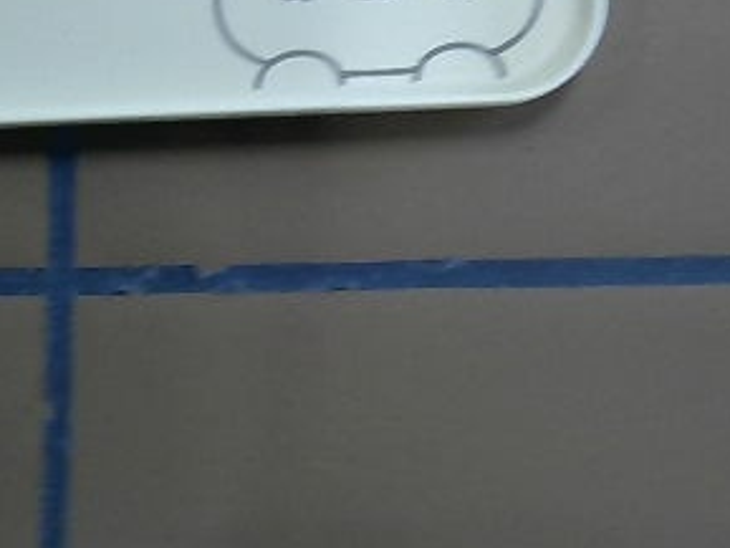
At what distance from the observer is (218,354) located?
1.293ft

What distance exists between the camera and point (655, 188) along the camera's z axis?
399 mm

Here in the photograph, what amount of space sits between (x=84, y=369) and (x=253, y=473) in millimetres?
68

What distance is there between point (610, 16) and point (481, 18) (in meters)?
0.044

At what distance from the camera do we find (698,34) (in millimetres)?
404

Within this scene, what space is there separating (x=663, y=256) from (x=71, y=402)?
205 millimetres

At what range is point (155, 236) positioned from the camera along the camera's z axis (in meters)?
0.398

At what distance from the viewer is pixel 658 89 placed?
40.2 cm

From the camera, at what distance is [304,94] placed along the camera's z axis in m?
0.399

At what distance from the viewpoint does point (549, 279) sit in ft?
1.298

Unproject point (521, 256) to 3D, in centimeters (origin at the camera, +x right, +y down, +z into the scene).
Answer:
(5.3, -0.6, 39.7)

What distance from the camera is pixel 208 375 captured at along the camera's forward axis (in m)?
0.393

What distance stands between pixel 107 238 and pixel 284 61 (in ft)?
0.283

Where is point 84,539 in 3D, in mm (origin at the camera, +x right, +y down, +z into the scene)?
(-94, 89, 388)

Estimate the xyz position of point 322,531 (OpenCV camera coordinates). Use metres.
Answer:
(-0.014, 0.086, 0.388)

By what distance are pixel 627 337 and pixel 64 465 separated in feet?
0.637

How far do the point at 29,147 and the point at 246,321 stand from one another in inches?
3.85

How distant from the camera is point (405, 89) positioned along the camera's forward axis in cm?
40.1
